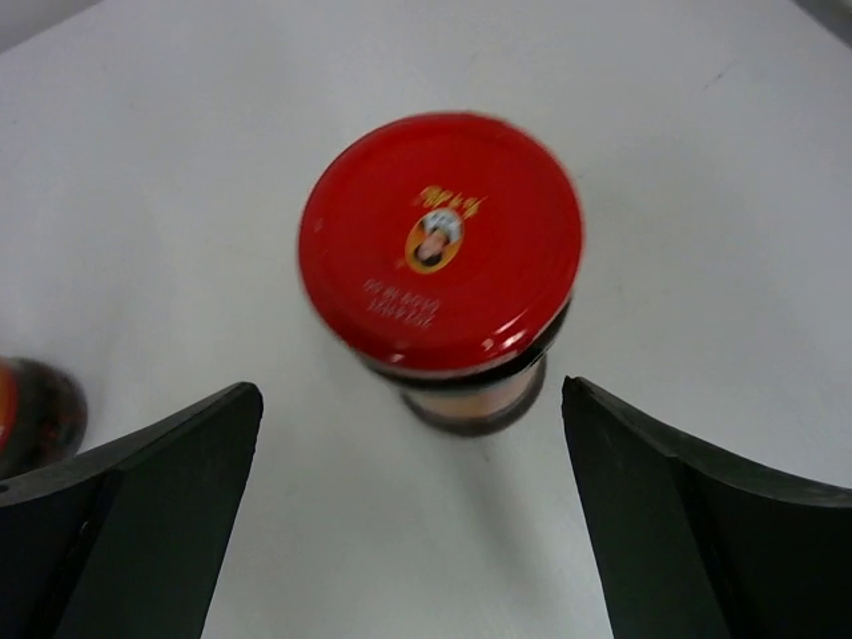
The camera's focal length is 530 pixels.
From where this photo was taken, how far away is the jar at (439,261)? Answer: 4.6 inches.
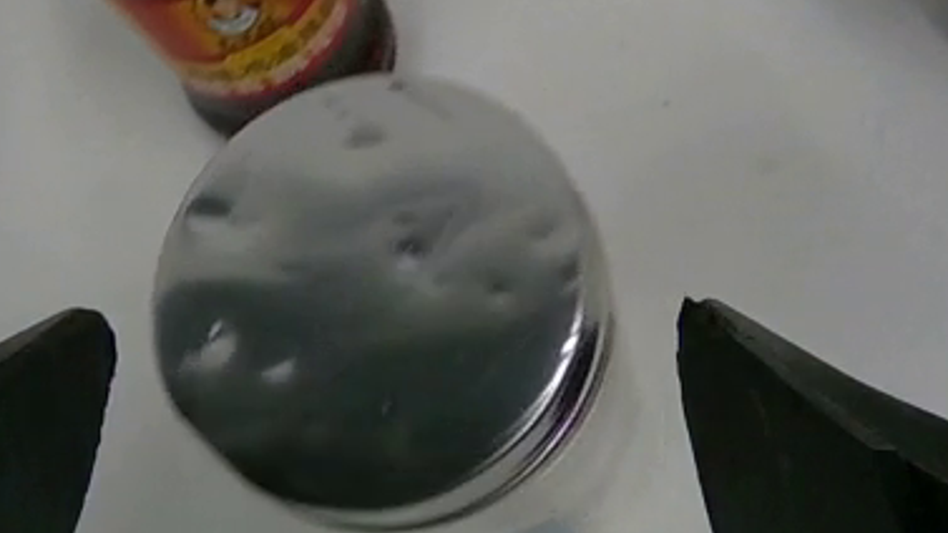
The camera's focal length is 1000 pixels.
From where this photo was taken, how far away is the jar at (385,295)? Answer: 4.8 inches.
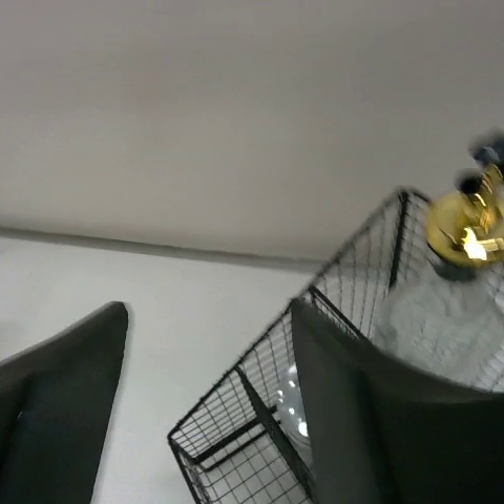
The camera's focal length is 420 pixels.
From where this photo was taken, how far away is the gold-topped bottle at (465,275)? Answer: 6.9 inches.
